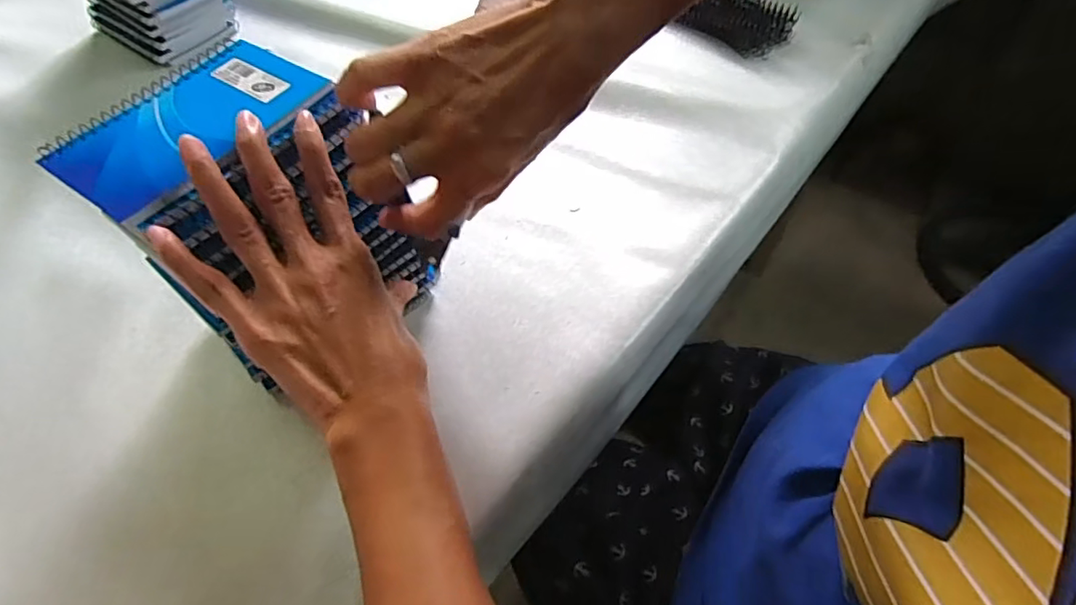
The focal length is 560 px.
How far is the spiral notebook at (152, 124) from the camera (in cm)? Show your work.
Opposite edges: (76, 192), (300, 66)
Actual size ≈ 14.1 cm
Apparent size = √((300 − 76)² + (192 − 66)²) = 257 px
Depth = focal length × actual size ÷ apparent size = 560 × 14.1 ÷ 257 = 30.7 cm
